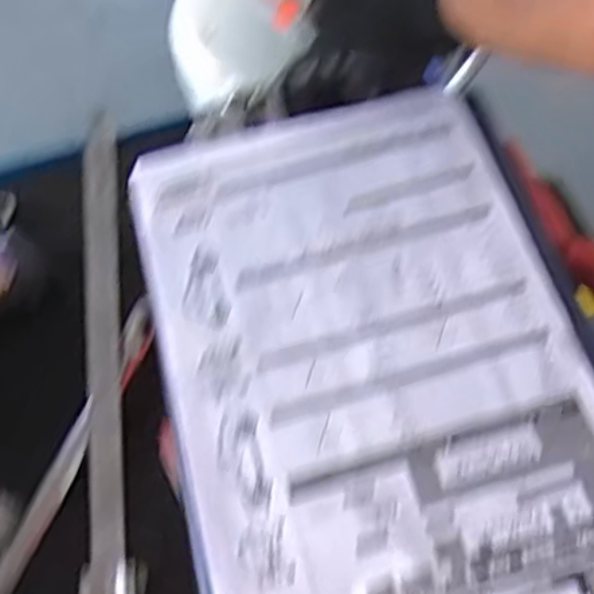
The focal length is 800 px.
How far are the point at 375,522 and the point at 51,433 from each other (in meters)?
0.219

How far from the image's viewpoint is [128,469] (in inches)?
18.73

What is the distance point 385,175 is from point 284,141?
0.256 feet

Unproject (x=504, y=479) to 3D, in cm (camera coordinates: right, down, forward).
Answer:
(10.1, 8.8, 37.6)

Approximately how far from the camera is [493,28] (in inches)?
18.73

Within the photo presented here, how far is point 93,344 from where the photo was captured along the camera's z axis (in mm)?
516

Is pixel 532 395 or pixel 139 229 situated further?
pixel 139 229

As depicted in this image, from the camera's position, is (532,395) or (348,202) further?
(348,202)

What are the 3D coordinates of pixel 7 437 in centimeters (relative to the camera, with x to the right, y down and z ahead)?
(-17.3, 8.5, 49.5)

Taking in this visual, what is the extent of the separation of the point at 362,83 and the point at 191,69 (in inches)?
27.34

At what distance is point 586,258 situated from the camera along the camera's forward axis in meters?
0.469

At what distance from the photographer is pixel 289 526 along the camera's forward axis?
1.265 feet

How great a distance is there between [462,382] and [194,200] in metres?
0.210

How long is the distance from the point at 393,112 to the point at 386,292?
0.141 meters

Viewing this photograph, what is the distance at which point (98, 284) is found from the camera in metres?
0.533

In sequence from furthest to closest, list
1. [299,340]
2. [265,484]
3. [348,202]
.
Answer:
[348,202]
[299,340]
[265,484]

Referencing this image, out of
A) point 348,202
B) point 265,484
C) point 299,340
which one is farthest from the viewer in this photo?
point 348,202

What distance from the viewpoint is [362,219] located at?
1.594ft

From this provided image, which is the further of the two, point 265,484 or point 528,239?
point 528,239

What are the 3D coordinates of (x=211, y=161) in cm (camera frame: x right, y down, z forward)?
(-5.3, -8.5, 53.7)

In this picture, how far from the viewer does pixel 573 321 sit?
1.367 ft

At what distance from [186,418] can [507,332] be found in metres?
0.178

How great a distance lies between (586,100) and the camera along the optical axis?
1.557ft
